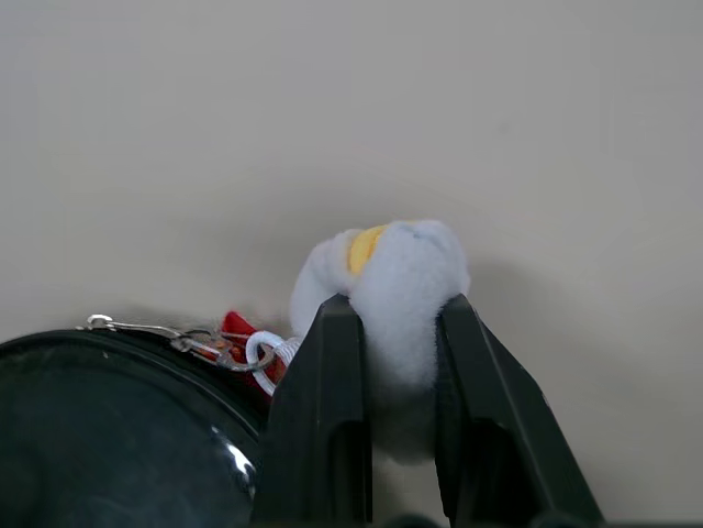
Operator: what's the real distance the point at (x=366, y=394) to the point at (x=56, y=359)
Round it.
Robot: 4 inches
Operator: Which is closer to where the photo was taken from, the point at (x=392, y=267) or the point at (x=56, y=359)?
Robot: The point at (x=392, y=267) is in front.
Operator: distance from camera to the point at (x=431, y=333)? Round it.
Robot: It's 3 inches away.
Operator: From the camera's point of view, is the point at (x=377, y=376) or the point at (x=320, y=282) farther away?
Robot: I think the point at (x=320, y=282).
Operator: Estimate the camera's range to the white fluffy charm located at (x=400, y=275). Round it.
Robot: The camera is 3 inches from the white fluffy charm located at (x=400, y=275).
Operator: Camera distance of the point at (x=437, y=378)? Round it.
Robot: 3 inches, roughly.
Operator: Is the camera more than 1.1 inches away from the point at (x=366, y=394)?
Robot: Yes.
